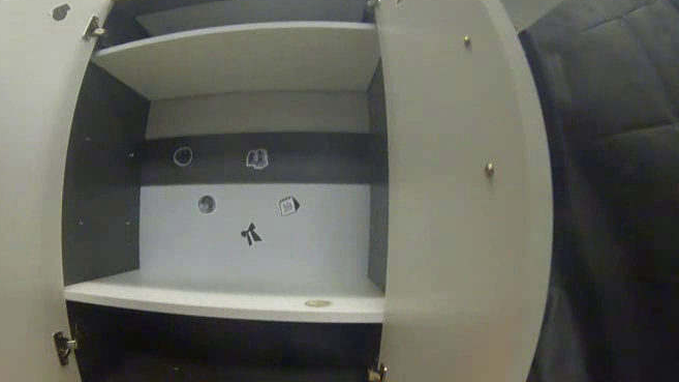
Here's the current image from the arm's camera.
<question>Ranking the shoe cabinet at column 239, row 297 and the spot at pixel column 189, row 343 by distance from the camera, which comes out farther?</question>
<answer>spot at pixel column 189, row 343</answer>
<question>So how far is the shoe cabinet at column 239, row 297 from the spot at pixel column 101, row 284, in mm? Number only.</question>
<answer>243</answer>
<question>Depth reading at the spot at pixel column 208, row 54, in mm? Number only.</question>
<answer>480</answer>
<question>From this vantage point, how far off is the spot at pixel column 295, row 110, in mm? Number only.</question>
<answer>673</answer>
